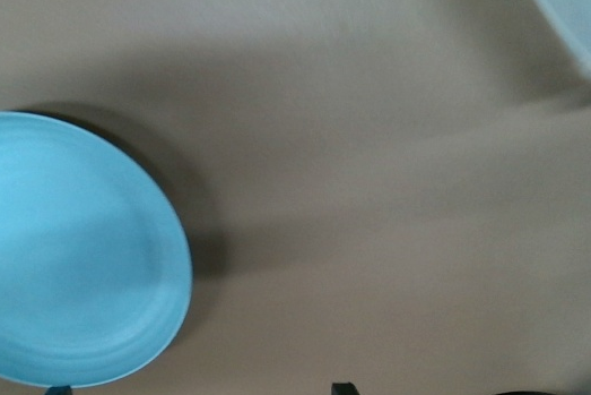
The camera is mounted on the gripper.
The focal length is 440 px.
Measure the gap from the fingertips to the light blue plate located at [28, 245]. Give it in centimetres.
18.9 centimetres
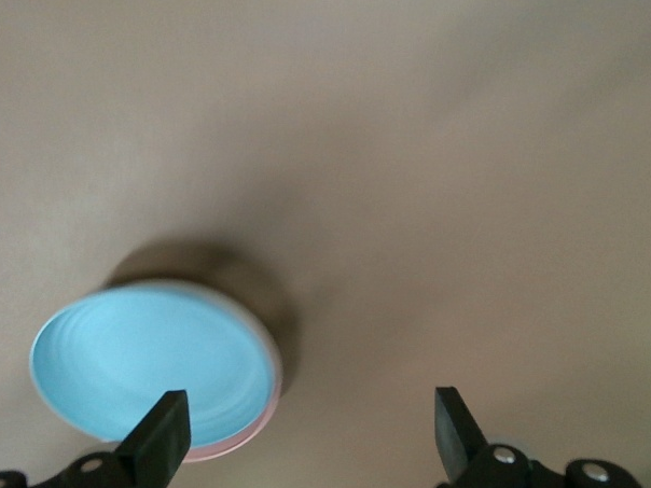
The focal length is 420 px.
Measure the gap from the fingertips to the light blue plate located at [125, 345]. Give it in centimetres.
25.1 centimetres
